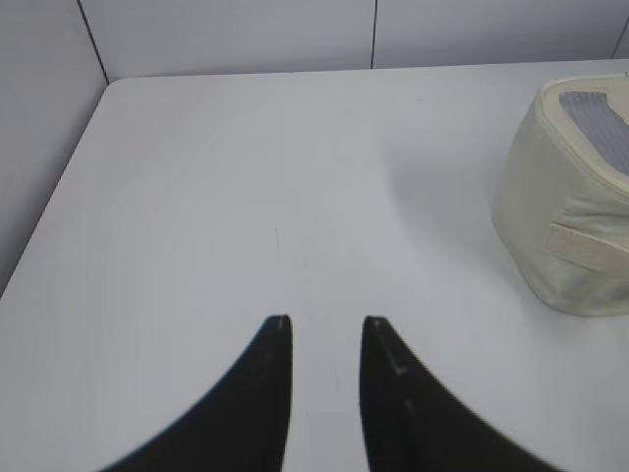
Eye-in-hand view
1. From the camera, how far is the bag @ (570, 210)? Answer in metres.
The distance between the lens and the bag @ (570, 210) is 0.350 m.
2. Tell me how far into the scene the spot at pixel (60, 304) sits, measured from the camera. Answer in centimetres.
From where the picture was taken, the spot at pixel (60, 304) is about 44.3 cm away.
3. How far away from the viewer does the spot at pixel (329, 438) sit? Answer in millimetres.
The spot at pixel (329, 438) appears at a camera distance of 357 mm.
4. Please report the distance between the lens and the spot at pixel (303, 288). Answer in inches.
From the viewpoint of this photo, the spot at pixel (303, 288) is 17.8 in away.
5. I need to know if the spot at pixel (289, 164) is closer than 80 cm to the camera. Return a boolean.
True
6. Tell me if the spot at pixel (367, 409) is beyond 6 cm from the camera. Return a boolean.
True
